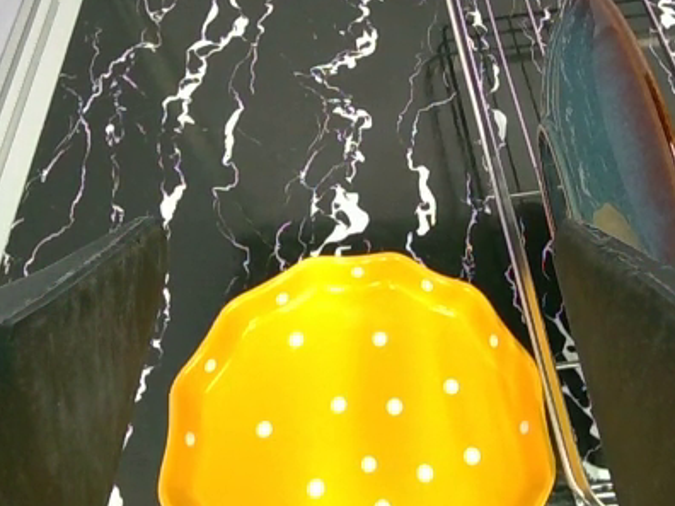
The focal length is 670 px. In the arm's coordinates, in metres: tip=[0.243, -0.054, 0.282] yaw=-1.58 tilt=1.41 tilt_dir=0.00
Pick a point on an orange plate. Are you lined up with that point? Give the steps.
Orange plate: pixel (358, 411)
Where the gripper would land if lowered straight down: (389, 419)
Gap right in the picture ~ -0.016 m
Gap up in the picture ~ 0.004 m
Picture right, in the arm's axes = (cos(yaw), sin(yaw)) = (cos(-1.58), sin(-1.58)) = (-0.009, -1.000)
Picture up, in the arm's axes = (-sin(yaw), cos(yaw)) = (1.000, -0.009)
Move = gap right * picture right + gap up * picture up = -0.016 * (-0.009, -1.000) + 0.004 * (1.000, -0.009) = (0.004, 0.016) m
Goal = tip + move = (0.243, -0.054) + (0.004, 0.016) = (0.247, -0.038) m
Distance to move = sqrt(0.004**2 + 0.016**2) = 0.016 m
Lined up (within 0.02 m)? 0.016 < 0.02, so yes
